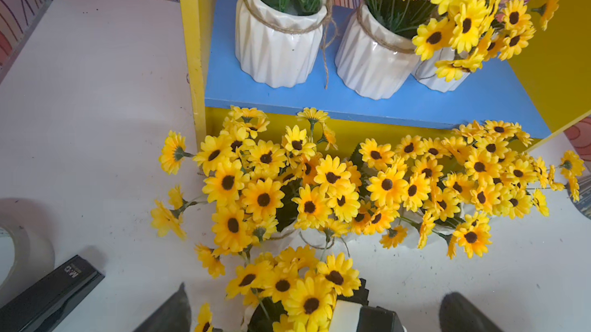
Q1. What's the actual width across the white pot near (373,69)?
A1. ~3.4in.

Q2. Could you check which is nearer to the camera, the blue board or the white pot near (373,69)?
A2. The white pot.

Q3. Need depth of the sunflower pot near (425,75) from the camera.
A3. ~14.1in.

